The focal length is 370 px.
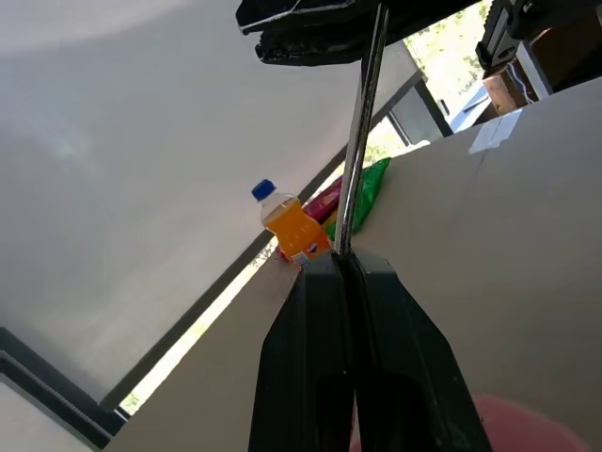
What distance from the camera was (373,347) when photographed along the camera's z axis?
0.06m

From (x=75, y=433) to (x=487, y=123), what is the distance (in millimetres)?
868

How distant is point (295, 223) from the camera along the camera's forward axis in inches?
18.84

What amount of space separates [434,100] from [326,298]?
1469 millimetres

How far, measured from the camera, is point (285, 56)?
0.11 m

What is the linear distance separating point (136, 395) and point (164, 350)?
97 mm

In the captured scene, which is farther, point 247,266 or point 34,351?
point 247,266

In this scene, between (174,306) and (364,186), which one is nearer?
(364,186)

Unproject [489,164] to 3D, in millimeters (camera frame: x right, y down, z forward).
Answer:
(240, -81, 468)

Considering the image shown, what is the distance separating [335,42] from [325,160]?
0.93 meters

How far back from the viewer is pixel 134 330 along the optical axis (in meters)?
0.71

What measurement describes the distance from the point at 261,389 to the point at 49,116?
2.588 ft

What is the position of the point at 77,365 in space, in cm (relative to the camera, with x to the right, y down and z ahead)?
(-40.3, 24.9, 65.7)

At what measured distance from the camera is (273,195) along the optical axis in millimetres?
484

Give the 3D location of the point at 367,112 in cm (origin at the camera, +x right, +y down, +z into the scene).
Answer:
(1.7, -3.1, 9.8)

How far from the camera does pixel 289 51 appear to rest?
109mm

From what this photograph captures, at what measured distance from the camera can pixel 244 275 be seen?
83.6cm

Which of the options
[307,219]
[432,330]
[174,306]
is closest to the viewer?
[432,330]

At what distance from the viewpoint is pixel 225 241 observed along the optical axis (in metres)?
0.84

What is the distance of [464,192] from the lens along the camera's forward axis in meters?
0.45

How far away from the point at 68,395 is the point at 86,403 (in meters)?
0.03

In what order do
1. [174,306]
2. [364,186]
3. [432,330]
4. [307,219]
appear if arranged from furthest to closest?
[174,306] → [364,186] → [307,219] → [432,330]
